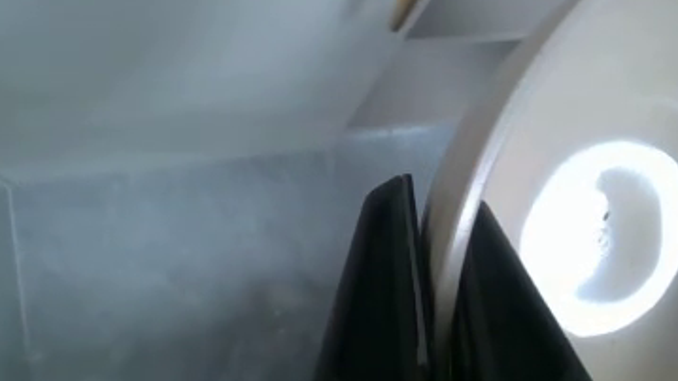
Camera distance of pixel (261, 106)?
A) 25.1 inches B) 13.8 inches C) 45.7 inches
A)
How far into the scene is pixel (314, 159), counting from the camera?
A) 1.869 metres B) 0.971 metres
B)
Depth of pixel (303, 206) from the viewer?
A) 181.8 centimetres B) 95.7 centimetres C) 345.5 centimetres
B)
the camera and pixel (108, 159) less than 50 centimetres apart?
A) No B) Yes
A)
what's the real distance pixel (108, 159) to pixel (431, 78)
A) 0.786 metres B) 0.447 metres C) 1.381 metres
B)
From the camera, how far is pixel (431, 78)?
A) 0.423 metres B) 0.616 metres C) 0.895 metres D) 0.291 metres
C)
